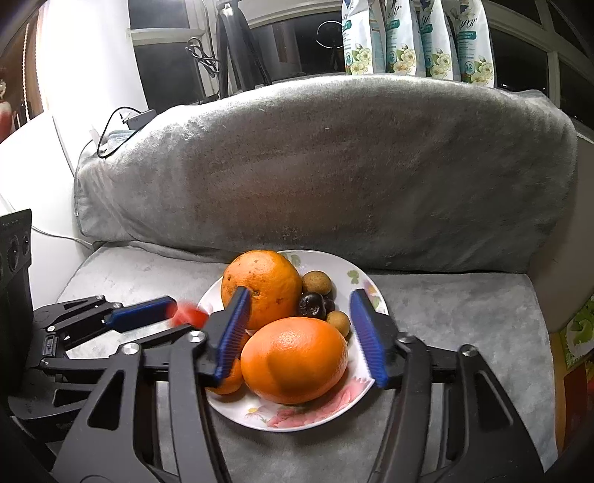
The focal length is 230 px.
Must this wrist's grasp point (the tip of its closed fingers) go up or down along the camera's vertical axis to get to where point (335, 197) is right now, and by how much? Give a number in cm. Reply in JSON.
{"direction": "up", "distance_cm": 6.9}

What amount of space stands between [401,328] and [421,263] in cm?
7.7

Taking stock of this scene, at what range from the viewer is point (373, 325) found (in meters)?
0.083

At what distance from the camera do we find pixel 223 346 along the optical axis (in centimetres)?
7.4

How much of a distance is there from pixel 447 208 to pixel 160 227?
0.362 m

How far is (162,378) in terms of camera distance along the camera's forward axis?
6.1 centimetres

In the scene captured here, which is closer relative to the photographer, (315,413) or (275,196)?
(315,413)

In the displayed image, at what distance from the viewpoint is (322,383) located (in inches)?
4.76

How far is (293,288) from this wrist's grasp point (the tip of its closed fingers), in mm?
57

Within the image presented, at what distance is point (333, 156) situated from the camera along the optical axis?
17.8 cm

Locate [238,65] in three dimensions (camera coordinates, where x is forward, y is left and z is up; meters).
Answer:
(0.231, 0.077, 0.221)

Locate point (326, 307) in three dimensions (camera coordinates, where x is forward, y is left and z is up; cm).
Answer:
(19.2, -2.4, -6.3)

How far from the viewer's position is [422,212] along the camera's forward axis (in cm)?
18.6

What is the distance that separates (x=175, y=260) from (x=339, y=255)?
24.9cm

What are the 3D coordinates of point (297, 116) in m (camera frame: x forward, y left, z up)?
(0.164, 0.001, 0.093)

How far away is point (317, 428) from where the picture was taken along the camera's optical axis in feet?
0.416

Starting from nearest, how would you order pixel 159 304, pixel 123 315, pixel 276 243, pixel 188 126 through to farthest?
1. pixel 123 315
2. pixel 159 304
3. pixel 188 126
4. pixel 276 243

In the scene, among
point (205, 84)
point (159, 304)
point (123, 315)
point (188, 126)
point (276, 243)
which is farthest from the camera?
point (205, 84)

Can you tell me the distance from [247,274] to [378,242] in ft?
0.432

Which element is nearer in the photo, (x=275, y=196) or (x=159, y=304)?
(x=159, y=304)

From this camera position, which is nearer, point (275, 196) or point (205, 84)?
point (275, 196)

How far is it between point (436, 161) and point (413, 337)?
0.476 ft

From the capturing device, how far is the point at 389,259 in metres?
0.229

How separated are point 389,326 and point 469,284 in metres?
0.183

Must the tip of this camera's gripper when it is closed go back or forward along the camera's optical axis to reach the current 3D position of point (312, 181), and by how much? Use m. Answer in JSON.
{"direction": "forward", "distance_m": 0.067}

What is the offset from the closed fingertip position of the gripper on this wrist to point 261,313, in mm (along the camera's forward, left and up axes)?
(46, 31, -27)

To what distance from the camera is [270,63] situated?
0.914 metres
